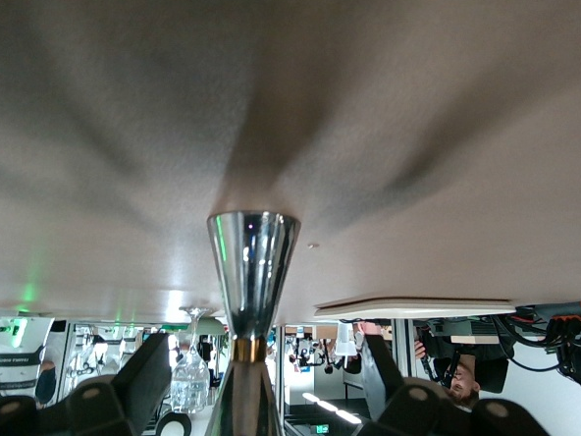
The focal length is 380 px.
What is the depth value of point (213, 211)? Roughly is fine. Around 6 in
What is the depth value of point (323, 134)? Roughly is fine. Around 4 in
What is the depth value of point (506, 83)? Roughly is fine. Around 3 in
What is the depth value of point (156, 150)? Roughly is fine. Around 4 in
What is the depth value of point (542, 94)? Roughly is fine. Around 3 in
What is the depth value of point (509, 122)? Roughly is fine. Around 3 in
